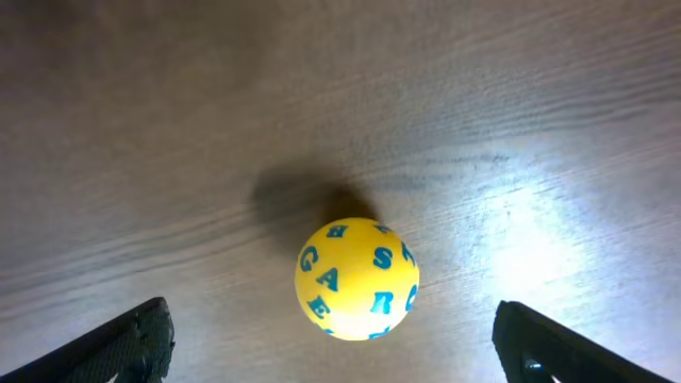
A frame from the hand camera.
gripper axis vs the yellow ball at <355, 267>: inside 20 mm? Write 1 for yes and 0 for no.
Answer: 0
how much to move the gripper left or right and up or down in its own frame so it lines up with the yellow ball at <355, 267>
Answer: Right by 8 mm and down by 29 mm.
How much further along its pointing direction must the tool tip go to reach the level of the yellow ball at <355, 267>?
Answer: Approx. 60 mm.
